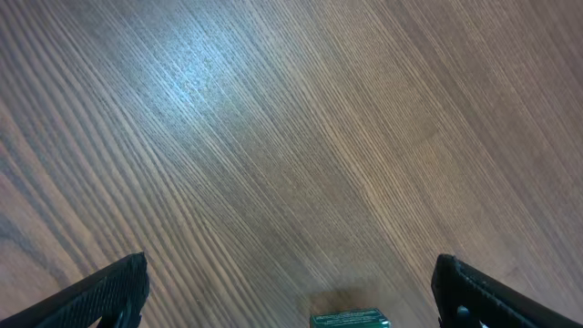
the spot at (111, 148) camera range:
8.9 in.
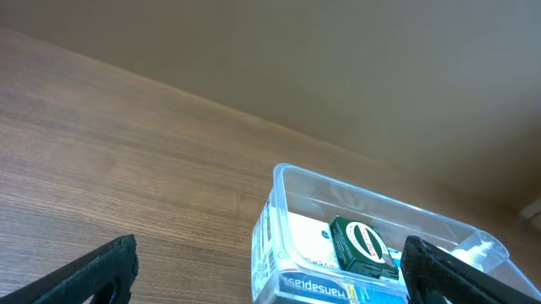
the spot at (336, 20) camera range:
21.0 in.
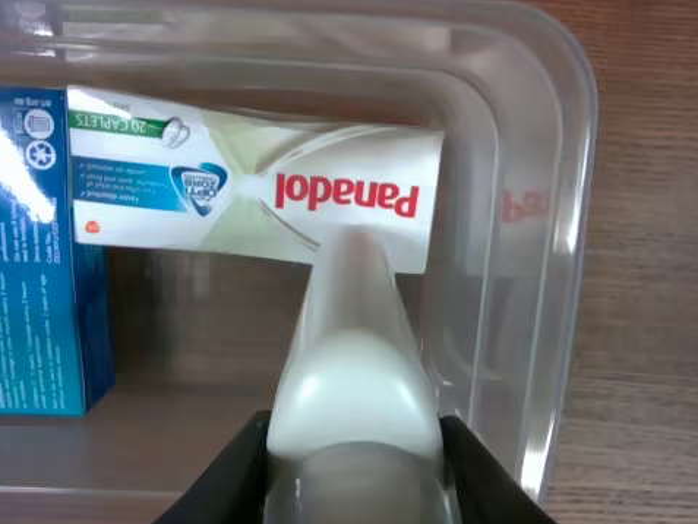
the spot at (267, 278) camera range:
7.7 in.
